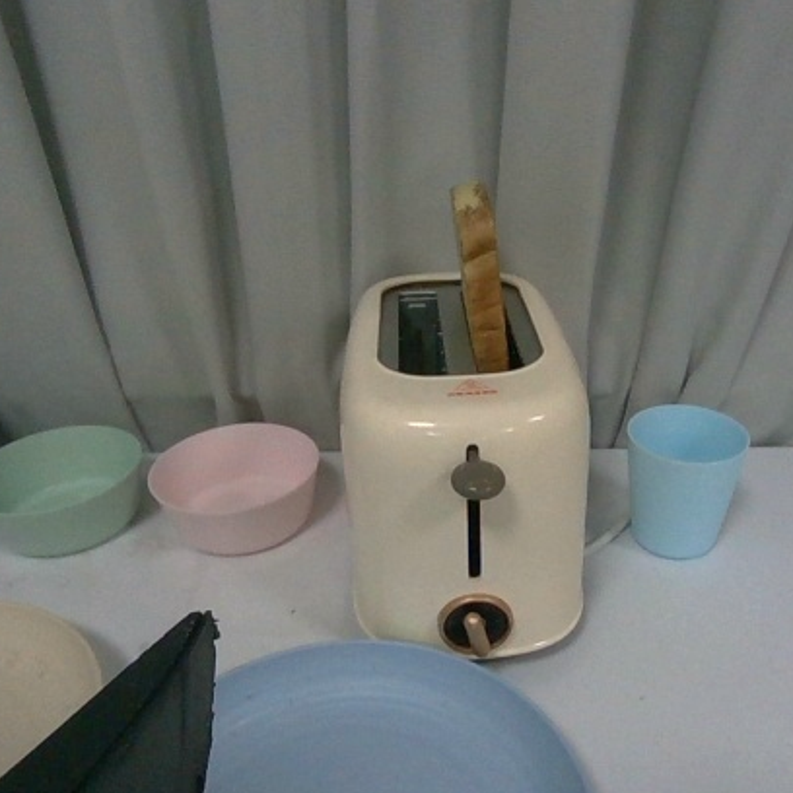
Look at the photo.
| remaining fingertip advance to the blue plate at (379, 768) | 7 inches |
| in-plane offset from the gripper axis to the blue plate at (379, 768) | 1 inch to the left, then 10 inches down |
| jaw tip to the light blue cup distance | 16 inches |
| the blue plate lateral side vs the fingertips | left |
